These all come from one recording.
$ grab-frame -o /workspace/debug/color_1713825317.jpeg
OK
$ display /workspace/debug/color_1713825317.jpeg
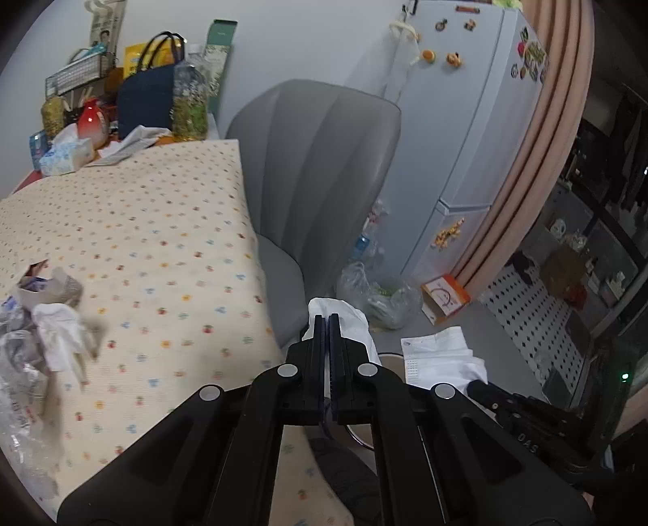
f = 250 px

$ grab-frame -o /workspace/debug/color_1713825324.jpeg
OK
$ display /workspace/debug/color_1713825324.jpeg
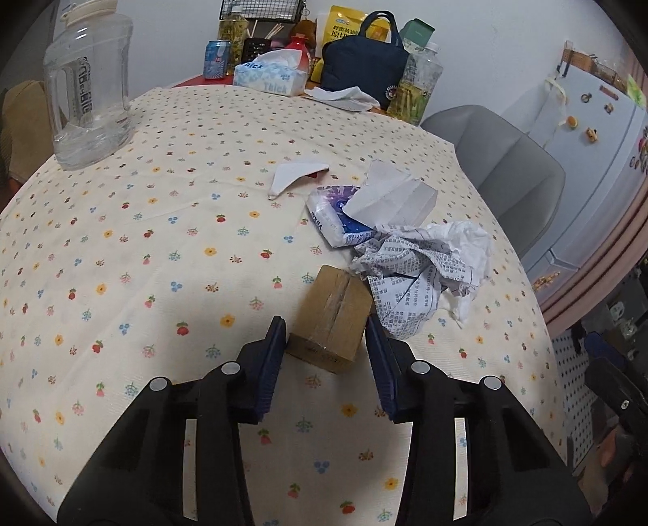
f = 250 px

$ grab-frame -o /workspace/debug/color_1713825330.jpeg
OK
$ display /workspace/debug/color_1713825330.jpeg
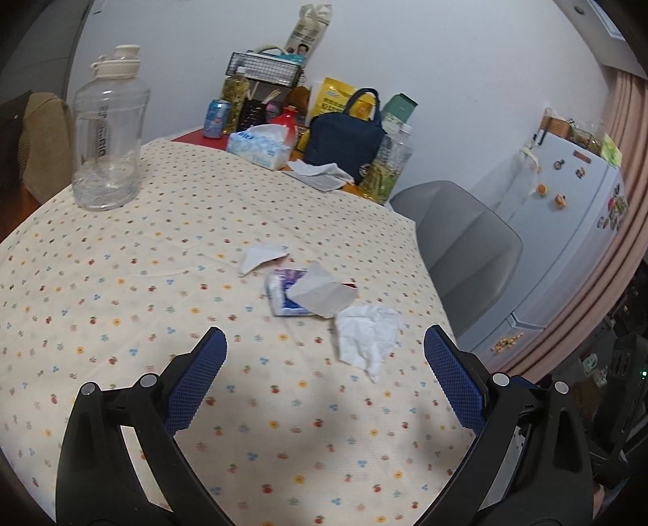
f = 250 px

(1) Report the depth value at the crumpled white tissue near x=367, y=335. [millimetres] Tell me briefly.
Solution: Approximately 236 millimeters.
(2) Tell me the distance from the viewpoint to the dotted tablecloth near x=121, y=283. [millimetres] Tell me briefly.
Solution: Close to 186 millimeters.
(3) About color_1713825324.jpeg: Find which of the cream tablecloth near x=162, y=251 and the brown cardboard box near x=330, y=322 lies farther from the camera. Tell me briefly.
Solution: The cream tablecloth is deeper.
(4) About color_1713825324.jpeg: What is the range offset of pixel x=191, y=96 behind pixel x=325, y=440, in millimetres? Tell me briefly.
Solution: Around 254 millimeters deeper.
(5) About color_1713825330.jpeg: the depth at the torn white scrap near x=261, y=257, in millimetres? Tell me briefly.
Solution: Close to 282 millimeters.
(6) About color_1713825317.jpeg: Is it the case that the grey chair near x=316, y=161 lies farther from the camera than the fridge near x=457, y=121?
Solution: No
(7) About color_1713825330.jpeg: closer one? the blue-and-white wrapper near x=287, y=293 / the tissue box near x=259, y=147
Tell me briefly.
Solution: The blue-and-white wrapper is in front.
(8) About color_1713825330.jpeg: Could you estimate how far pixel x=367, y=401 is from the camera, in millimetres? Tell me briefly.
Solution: It's roughly 204 millimeters from the lens.
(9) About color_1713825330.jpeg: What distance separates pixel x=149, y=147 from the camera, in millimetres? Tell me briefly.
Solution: Depth: 424 millimeters.
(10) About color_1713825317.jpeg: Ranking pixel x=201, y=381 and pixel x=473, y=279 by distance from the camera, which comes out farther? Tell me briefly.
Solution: Pixel x=473, y=279.
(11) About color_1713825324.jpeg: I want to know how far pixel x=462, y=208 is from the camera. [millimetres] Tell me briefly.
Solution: Estimated at 288 millimeters.
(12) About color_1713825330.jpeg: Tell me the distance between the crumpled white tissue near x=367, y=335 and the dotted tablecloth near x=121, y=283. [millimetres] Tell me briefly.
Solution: Looks like 254 millimeters.
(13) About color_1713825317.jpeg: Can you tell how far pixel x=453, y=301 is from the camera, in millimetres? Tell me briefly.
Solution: The depth is 1159 millimeters.
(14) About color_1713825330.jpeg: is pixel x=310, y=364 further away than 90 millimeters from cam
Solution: Yes
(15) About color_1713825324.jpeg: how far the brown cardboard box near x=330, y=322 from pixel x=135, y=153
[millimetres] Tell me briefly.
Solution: My estimate is 273 millimeters.
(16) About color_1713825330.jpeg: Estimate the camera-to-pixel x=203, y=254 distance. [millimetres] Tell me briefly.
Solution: Close to 267 millimeters.
